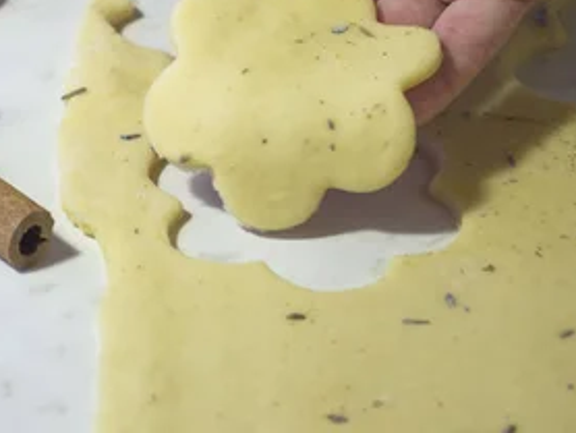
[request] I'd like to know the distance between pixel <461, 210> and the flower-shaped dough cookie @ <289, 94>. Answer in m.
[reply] 0.051 m
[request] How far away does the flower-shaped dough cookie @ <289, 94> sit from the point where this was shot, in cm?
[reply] 49.0 cm
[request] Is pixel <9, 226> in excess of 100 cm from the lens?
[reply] No
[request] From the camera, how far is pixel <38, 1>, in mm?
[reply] 585 mm
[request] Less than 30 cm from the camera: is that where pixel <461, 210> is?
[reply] No
